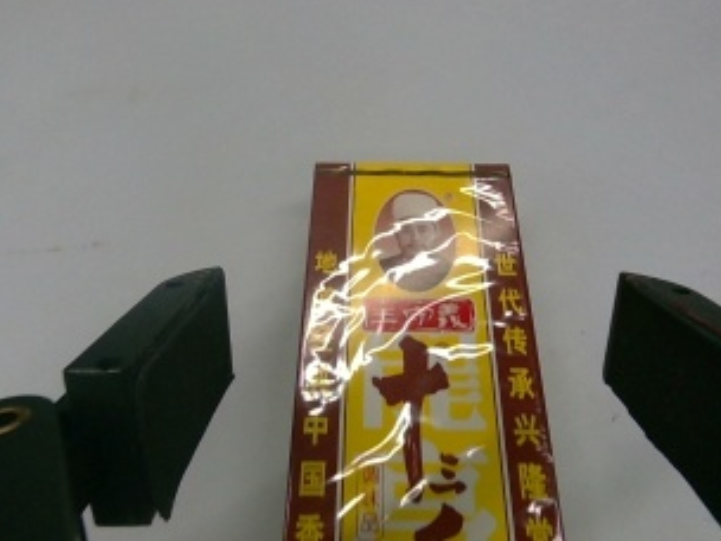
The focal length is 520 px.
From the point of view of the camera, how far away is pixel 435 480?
0.362 ft

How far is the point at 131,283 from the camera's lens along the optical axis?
16.3cm

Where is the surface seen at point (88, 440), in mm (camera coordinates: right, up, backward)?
(-34, -22, -65)

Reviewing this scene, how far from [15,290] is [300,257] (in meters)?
0.090

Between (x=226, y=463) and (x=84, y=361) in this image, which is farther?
(x=226, y=463)

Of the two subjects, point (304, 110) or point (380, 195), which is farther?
point (304, 110)

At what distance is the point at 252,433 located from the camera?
14.0 centimetres

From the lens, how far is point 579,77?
207 mm

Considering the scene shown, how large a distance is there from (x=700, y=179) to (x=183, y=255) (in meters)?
0.181

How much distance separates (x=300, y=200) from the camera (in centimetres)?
17.8

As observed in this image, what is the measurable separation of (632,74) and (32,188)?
0.233m

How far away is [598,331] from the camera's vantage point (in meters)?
0.152

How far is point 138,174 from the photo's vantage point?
0.184 metres

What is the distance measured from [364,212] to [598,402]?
8.4 centimetres

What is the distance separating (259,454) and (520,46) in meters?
0.190

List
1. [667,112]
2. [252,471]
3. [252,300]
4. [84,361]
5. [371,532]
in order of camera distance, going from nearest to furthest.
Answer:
1. [84,361]
2. [371,532]
3. [252,471]
4. [252,300]
5. [667,112]

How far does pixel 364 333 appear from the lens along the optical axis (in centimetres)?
12.8

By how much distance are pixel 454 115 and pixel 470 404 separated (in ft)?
0.395

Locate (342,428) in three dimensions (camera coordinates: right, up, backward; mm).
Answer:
(-4, -36, -116)

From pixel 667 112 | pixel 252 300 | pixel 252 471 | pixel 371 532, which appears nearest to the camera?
pixel 371 532

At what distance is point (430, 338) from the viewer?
0.127 meters

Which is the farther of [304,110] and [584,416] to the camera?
[304,110]

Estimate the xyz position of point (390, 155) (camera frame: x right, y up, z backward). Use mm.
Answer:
(11, 42, -187)
